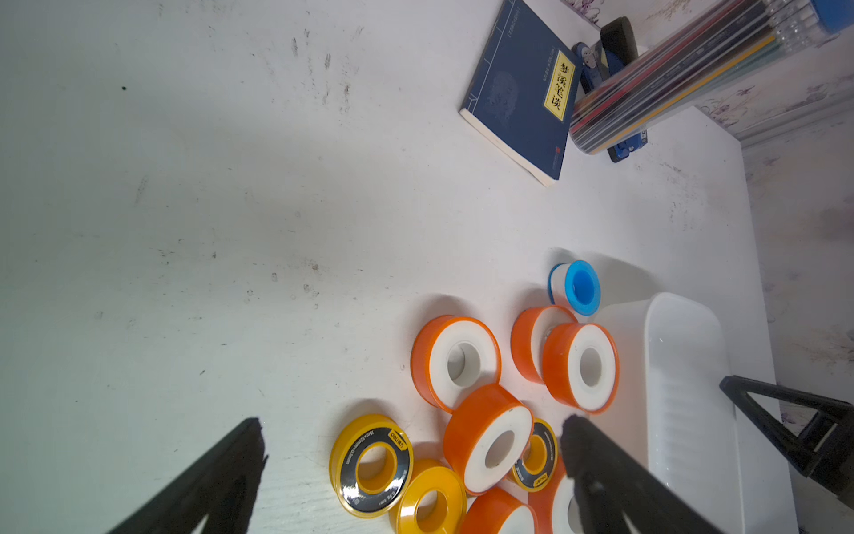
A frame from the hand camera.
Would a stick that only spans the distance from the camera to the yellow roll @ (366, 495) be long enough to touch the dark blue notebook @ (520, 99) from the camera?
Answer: no
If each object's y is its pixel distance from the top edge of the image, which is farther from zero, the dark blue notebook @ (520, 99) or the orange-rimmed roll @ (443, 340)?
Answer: the orange-rimmed roll
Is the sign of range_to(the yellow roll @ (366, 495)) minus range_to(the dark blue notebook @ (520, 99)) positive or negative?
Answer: negative
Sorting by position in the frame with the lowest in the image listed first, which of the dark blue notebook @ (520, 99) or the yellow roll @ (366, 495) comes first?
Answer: the yellow roll
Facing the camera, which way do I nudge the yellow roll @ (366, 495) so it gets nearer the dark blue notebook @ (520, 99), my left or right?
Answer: left
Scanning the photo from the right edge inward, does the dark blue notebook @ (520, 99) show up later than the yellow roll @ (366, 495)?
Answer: no
